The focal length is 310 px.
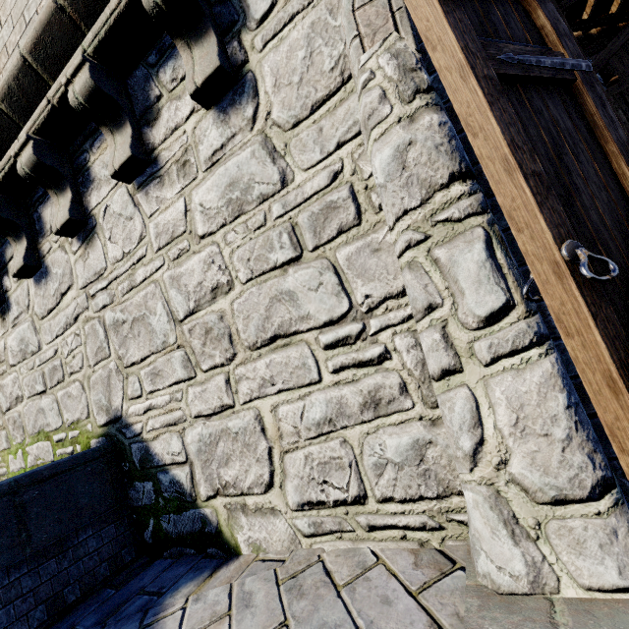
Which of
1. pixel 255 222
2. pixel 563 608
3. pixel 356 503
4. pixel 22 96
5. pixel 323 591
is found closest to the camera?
pixel 563 608

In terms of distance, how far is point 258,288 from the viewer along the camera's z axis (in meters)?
2.13

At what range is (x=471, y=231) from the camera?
130 cm

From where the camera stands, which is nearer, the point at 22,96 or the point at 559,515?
the point at 559,515

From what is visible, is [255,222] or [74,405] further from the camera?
[74,405]

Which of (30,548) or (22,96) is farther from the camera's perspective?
(22,96)

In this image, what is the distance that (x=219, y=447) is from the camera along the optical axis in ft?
7.70

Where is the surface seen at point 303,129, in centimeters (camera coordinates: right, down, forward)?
(-7, -114, 194)

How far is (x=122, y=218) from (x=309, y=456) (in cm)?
255

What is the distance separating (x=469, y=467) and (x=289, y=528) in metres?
1.34

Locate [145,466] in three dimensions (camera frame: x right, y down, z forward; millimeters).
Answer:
(-1474, 1328, 2750)

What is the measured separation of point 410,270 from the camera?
1.43m

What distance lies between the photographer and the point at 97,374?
304 cm

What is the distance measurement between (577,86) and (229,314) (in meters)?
2.16

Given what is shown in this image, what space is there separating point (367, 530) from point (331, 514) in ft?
0.74

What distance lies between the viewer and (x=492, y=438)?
4.23 feet

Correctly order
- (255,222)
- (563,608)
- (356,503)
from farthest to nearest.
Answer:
(255,222) > (356,503) > (563,608)

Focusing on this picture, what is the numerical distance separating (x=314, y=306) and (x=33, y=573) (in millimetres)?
2822

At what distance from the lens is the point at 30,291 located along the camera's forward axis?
11.8ft

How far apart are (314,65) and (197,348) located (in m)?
2.05

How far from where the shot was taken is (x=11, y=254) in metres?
3.80

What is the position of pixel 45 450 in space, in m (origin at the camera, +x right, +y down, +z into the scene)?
(-3.05, 1.54, 3.56)

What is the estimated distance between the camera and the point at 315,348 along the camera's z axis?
1.95m
